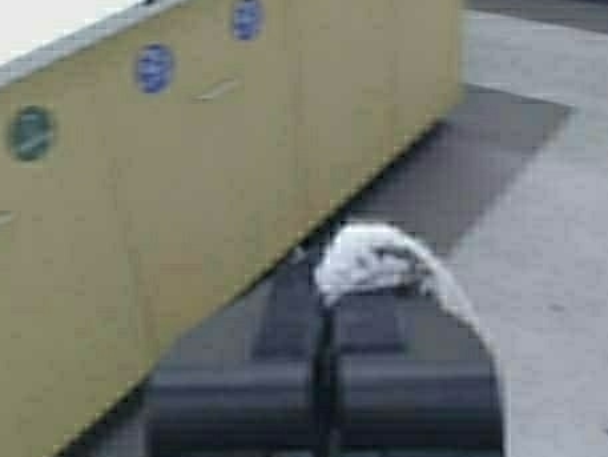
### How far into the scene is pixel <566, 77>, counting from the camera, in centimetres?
approx. 304.0 centimetres

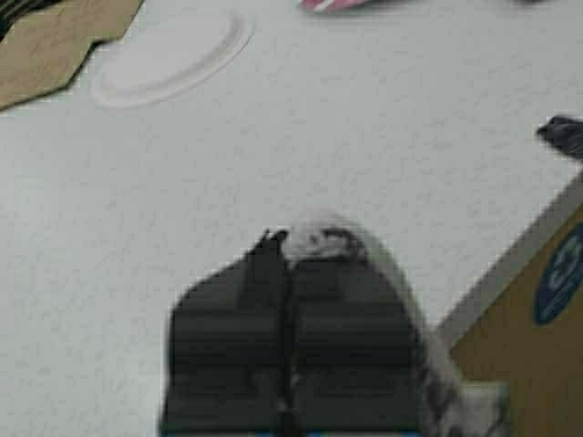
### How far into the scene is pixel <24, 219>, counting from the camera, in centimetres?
approx. 54.1 centimetres

